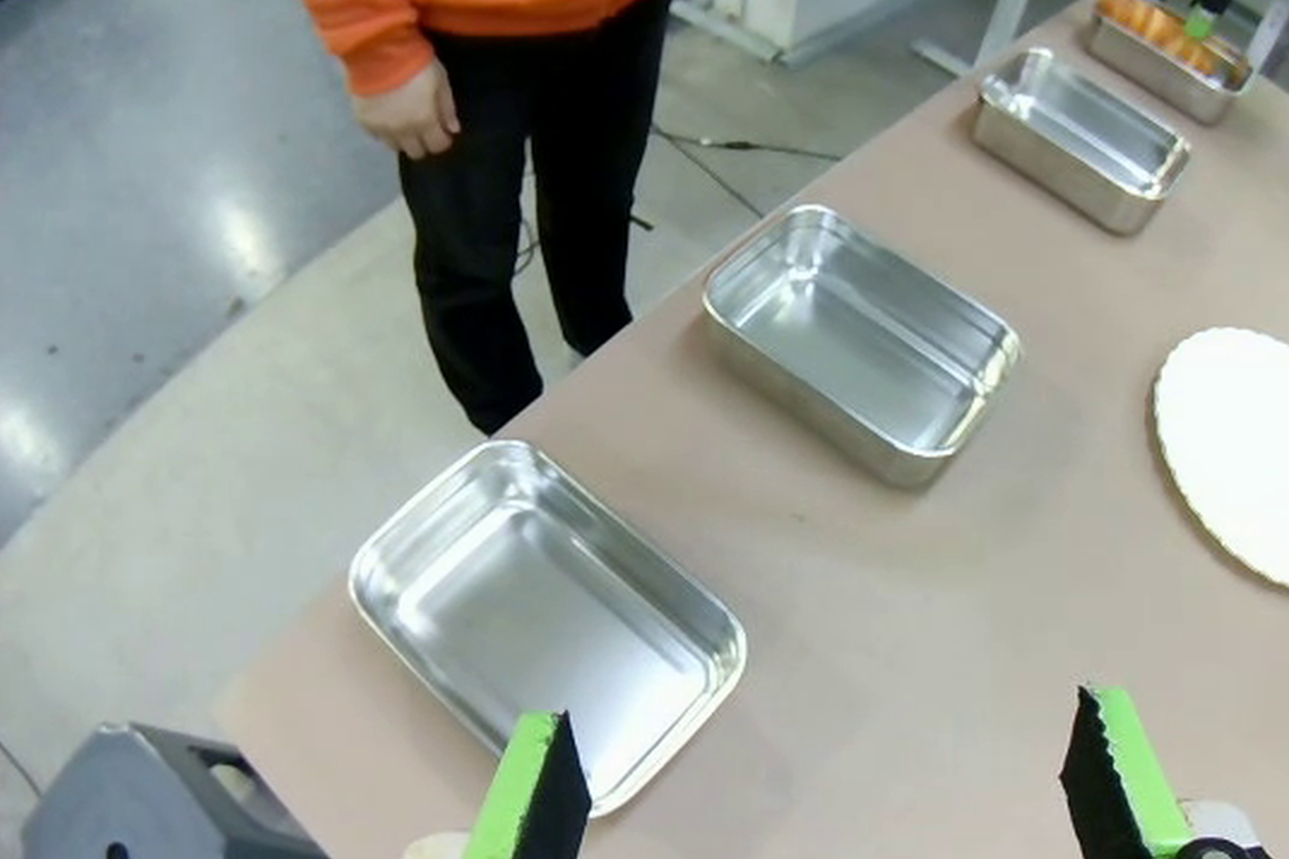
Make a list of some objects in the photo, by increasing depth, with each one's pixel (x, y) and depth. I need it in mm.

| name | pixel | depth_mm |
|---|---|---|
| silver metal tray | [511, 590] | 471 |
| silver metal tray | [886, 359] | 577 |
| silver metal tray | [1076, 138] | 732 |

